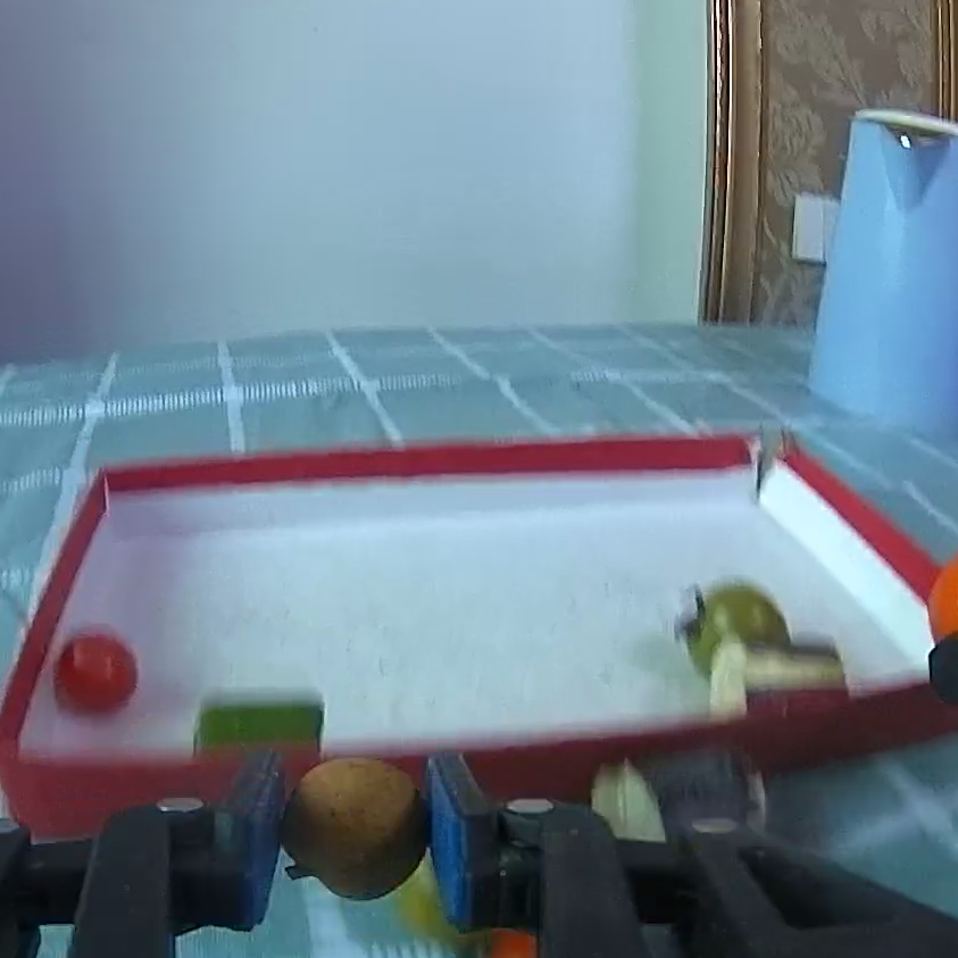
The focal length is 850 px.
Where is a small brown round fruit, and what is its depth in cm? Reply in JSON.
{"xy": [356, 827], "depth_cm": 13.0}
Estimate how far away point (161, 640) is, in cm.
29.5
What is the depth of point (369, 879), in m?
0.130
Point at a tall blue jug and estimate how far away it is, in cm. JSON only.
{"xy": [907, 275], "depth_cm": 48.3}
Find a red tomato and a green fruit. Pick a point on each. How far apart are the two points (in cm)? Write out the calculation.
Red tomato: pixel (94, 671), depth ≈ 25.0 cm
Green fruit: pixel (739, 619), depth ≈ 25.2 cm
Difference across the image ≈ 20.3 cm
Depth difference = 25.2 - 25.0 = 0.2 cm
Total distance = sqrt(difference across the image^2 + depth difference^2) = sqrt(20.3^2 + 0.2^2) = 20.3 cm
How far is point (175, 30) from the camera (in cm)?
101.3
